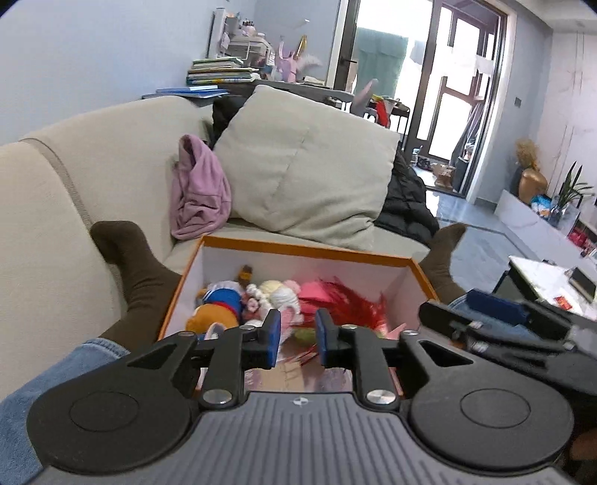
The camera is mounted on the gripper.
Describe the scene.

A black gripper is held in front of an open box of colourful toys and other small items, with a person's legs in jeans and dark socks on either side. Behind the box is a cream sofa with a large cushion, a purple cloth and something black and padded. Further back are a cluttered desk, a glass door and some plants.

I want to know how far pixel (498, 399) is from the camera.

4.9 cm

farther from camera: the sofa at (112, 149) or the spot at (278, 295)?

The sofa

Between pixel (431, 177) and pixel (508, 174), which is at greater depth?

Pixel (431, 177)

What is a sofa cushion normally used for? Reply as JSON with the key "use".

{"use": "supporting the back and making a seat more comfortable"}

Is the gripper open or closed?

Partly open

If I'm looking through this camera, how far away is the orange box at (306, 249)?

36.4 cm

